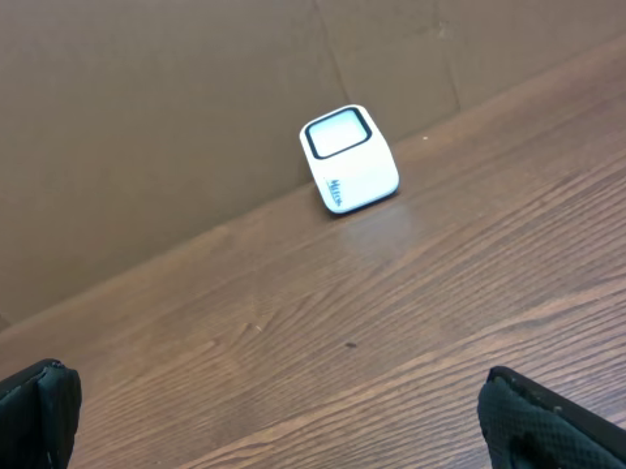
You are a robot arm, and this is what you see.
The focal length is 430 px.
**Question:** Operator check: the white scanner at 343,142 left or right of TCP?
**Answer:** The answer is right.

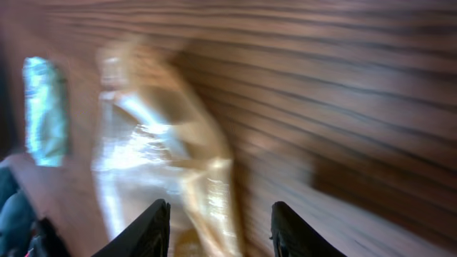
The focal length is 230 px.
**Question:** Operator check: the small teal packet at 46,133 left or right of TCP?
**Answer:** The answer is left.

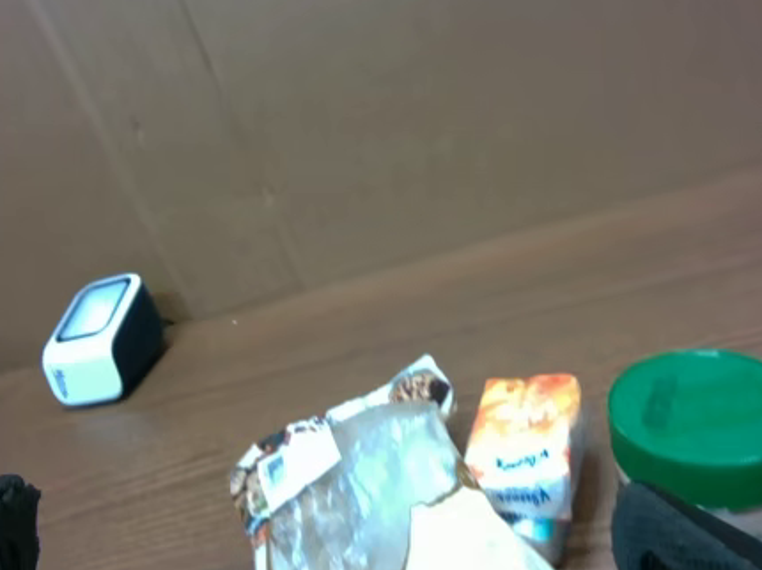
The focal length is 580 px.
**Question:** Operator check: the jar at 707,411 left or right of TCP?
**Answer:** The answer is right.

